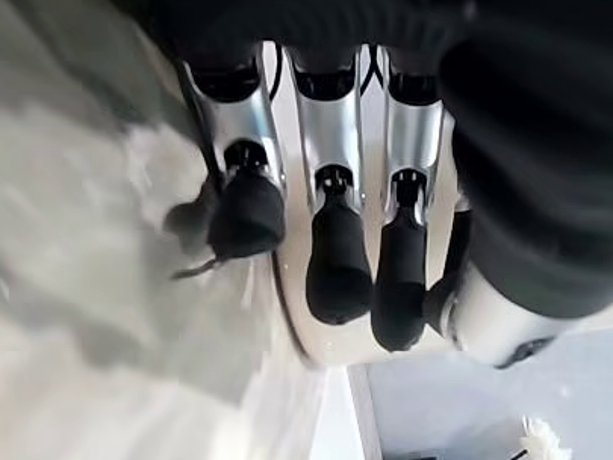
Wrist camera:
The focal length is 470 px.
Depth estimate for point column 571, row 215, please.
About 59mm
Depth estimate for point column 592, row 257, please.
About 62mm
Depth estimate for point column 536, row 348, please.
About 100mm
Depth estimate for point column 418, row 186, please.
About 142mm
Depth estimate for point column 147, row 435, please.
About 86mm
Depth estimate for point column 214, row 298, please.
About 117mm
